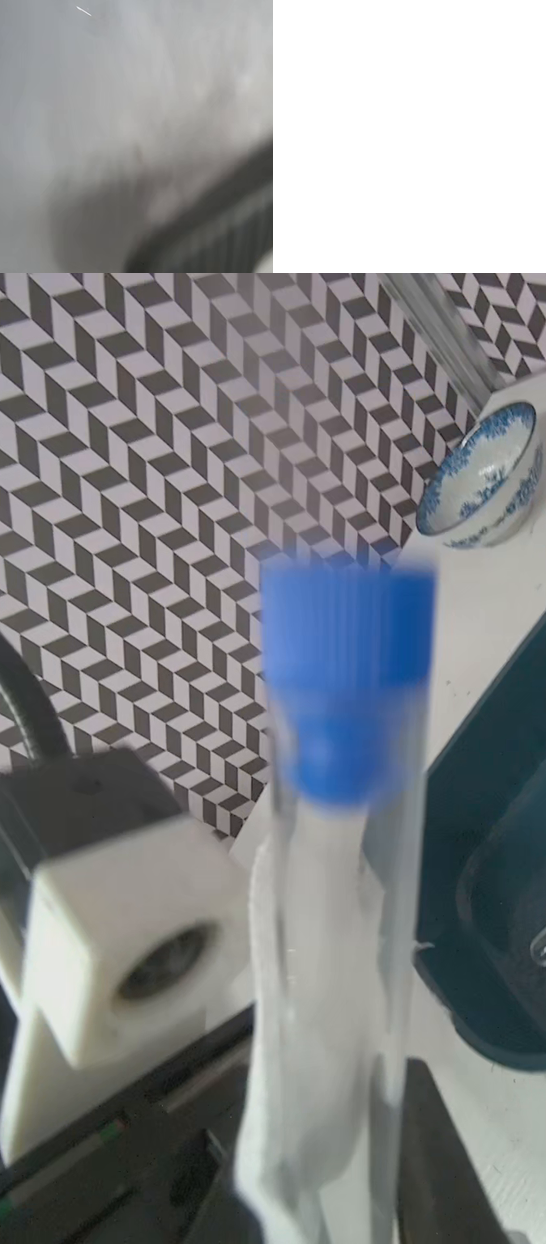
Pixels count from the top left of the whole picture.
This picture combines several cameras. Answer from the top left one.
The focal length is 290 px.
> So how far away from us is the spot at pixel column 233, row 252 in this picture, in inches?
Approx. 1.3in.
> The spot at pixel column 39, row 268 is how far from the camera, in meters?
Approx. 0.033m.
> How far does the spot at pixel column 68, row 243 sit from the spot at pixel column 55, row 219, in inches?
Approx. 0.1in.
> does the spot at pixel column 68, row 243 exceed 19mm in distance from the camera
Yep.
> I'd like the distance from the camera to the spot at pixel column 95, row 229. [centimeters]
Approx. 3.4cm.
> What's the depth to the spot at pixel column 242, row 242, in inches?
Approx. 1.3in.
